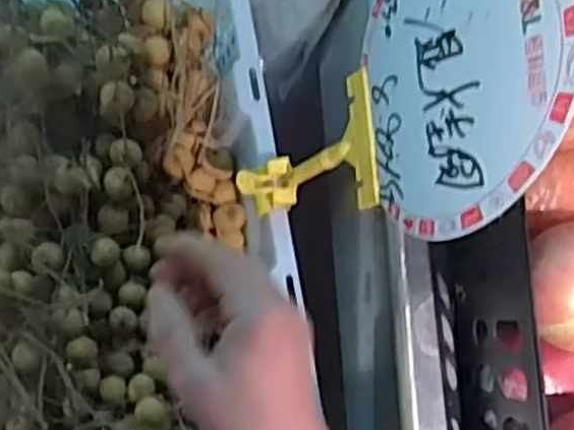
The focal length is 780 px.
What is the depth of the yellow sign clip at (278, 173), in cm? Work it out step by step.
Opposite edges: (362, 66), (362, 209)
Physical span ≈ 9.9 cm
Apparent span = 209 - 66 = 143 px
Distance from the camera = focal length * physical span / apparent span = 780 * 9.9 / 143 = 54.0 cm
